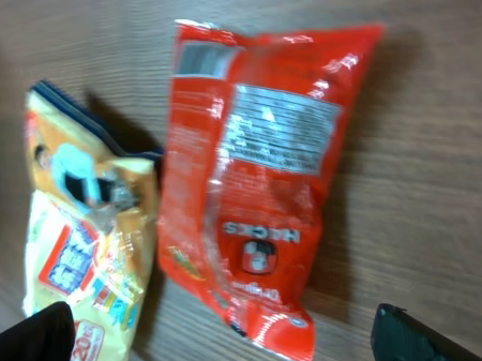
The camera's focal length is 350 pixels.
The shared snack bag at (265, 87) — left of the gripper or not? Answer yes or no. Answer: No.
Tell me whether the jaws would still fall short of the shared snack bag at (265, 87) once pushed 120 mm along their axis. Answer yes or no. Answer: No.
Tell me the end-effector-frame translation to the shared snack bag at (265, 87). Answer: Right 17 mm, up 51 mm, forward 76 mm.
